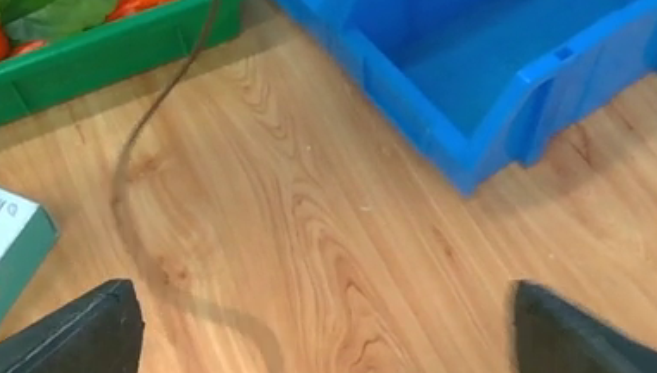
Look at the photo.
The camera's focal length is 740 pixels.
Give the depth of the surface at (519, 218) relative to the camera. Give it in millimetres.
Around 494 mm.
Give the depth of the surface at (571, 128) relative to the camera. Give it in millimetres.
Around 530 mm.
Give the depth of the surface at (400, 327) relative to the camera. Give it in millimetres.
Around 457 mm.
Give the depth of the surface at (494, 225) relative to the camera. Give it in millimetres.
Around 491 mm.
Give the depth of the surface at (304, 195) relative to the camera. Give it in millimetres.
Around 511 mm.
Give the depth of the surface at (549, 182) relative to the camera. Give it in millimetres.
Around 508 mm.
